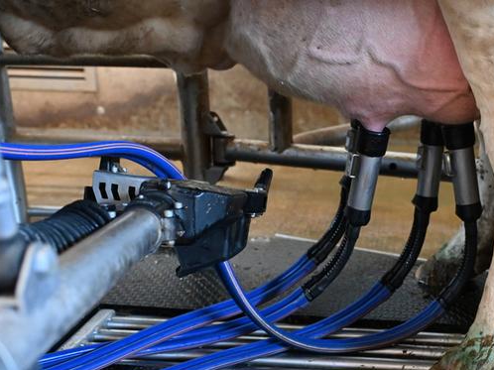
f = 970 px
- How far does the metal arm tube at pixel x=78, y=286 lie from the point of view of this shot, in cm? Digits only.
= 124.6
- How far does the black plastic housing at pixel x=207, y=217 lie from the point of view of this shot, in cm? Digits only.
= 171.7
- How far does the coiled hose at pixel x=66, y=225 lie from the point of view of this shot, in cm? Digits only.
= 139.9
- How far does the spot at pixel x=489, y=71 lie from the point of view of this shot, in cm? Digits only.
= 183.2
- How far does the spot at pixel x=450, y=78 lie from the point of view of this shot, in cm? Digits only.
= 197.3
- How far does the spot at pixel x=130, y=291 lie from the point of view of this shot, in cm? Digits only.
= 253.8
